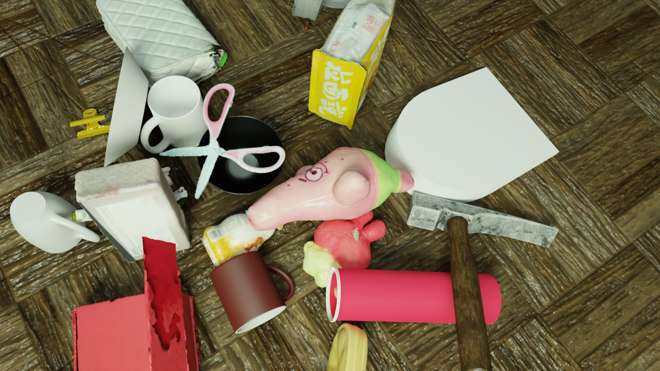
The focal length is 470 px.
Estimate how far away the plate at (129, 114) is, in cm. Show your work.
Opposite edges: (127, 48), (105, 166)
Actual size ≈ 17.2 cm
Size in the image = √((127 - 105)² + (166 - 48)²) = 120 px
Distance from the camera = focal length · actual size / size in the image = 470 · 17.2 / 120 = 67.4 cm
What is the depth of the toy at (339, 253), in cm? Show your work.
Opposite edges: (302, 265), (385, 225)
Actual size ≈ 13.1 cm
Size in the image = √((385 - 302)² + (265 - 225)²) = 92 px
Distance from the camera = focal length · actual size / size in the image = 470 · 13.1 / 92 = 66.9 cm
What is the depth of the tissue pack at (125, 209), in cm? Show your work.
Opposite edges: (79, 204), (169, 183)
Actual size ≈ 11.9 cm
Size in the image = √((169 - 79)² + (204 - 183)²) = 92 px
Distance from the camera = focal length · actual size / size in the image = 470 · 11.9 / 92 = 60.8 cm
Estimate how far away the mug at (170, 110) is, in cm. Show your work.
Opposite edges: (175, 75), (175, 147)
Actual size ≈ 10.7 cm
Size in the image = 147 - 75 = 72 px
Distance from the camera = focal length · actual size / size in the image = 470 · 10.7 / 72 = 69.8 cm
